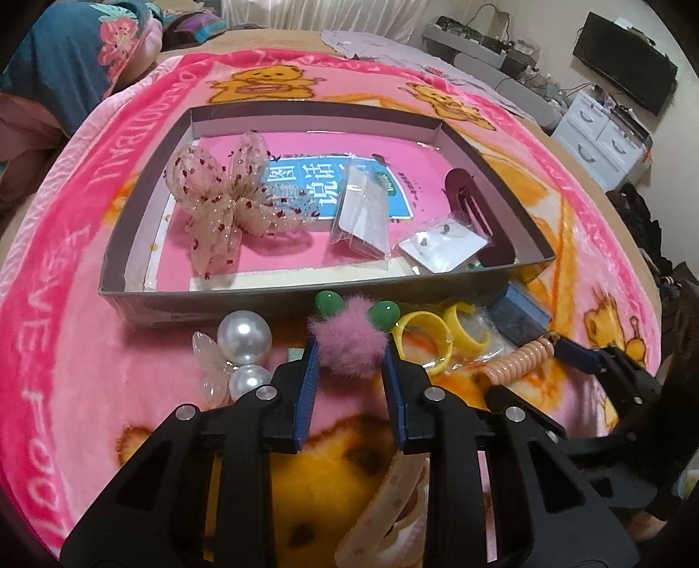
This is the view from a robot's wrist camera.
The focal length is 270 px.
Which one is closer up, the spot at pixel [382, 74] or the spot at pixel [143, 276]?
The spot at pixel [143, 276]
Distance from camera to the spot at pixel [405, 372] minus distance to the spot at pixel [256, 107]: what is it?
-5.5 inches
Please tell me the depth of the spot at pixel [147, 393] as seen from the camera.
4.0 inches
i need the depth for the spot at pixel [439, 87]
21.5 inches
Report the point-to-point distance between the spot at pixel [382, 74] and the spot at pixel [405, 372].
25.2 inches
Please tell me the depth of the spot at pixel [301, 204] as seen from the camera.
6.3 inches
